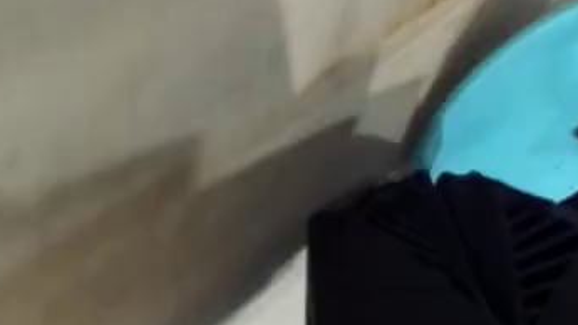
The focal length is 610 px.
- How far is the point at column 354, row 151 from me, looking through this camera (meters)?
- 0.165 m
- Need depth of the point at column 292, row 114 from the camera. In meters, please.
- 0.125 m
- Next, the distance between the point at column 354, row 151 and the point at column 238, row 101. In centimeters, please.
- 6.5 cm
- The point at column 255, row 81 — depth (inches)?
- 4.2 in
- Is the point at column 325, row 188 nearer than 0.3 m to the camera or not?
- Yes
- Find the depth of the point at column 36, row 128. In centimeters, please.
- 7.3 cm
